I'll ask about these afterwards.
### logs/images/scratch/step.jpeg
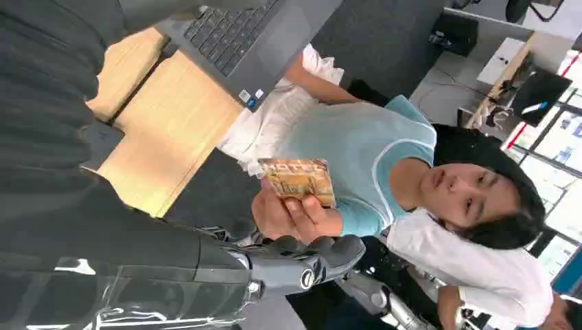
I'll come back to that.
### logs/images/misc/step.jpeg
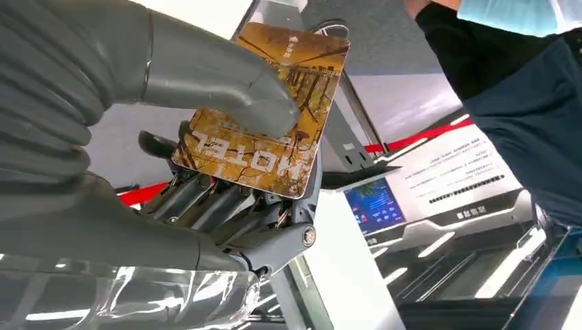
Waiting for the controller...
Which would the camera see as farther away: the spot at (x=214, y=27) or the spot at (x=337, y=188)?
The spot at (x=337, y=188) sits farther back.
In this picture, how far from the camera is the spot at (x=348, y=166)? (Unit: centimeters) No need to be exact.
Depth: 106 cm.
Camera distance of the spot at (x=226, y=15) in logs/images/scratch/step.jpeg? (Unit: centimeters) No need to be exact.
Depth: 44 cm.
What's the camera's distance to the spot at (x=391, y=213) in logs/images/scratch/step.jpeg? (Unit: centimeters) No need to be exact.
Somewhere near 76 cm.
